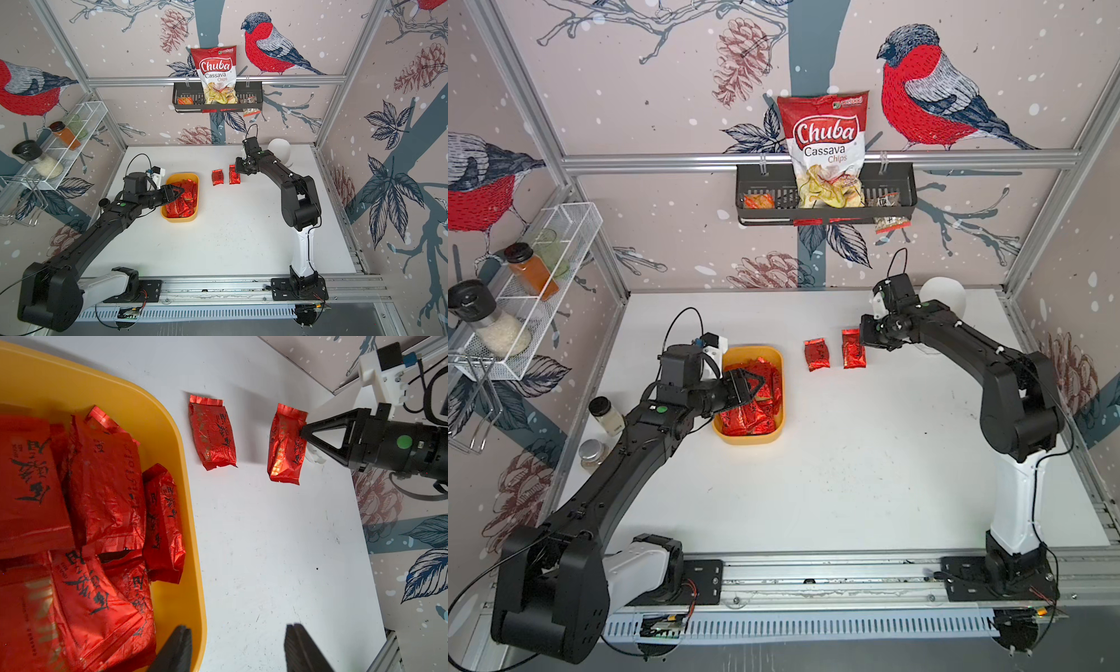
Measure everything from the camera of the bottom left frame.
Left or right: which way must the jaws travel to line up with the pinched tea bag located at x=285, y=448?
Right.

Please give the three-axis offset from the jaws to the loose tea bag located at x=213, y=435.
Left by 0.037 m; up by 0.019 m; forward by 0.256 m.

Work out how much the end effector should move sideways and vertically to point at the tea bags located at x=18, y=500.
Left by 0.134 m; up by 0.025 m.

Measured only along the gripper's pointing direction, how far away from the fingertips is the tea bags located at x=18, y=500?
0.064 m.

